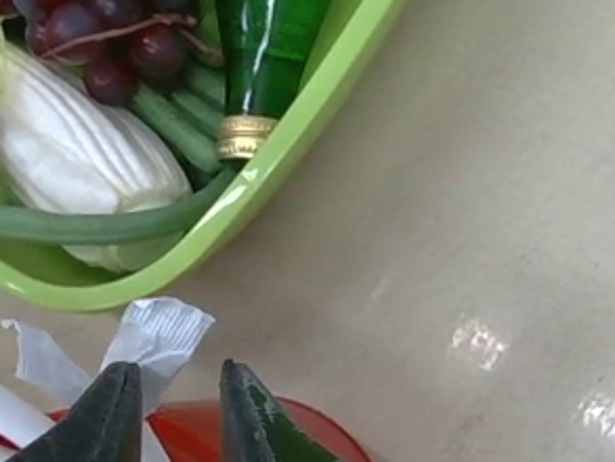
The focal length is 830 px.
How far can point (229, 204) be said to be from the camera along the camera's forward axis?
0.847 feet

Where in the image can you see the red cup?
(324,435)

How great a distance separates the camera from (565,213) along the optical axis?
313mm

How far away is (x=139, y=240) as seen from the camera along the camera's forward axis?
27.2 centimetres

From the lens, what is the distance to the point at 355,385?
32.1 cm

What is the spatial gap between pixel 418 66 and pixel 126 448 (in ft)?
0.846

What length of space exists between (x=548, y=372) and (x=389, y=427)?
6.0 cm

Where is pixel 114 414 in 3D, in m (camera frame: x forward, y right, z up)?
(0.108, -0.026, -0.025)

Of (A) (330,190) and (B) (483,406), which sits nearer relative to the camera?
(B) (483,406)

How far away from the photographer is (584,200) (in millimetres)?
312

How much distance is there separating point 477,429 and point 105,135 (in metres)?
0.171

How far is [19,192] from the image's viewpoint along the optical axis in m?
0.295

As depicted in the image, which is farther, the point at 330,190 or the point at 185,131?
the point at 330,190

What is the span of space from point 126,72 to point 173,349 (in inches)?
7.18

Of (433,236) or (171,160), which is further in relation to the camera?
(433,236)

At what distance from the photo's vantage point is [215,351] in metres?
0.336

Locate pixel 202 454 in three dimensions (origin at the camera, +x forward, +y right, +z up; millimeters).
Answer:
(178, -23, -49)

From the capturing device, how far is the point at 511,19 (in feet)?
1.077
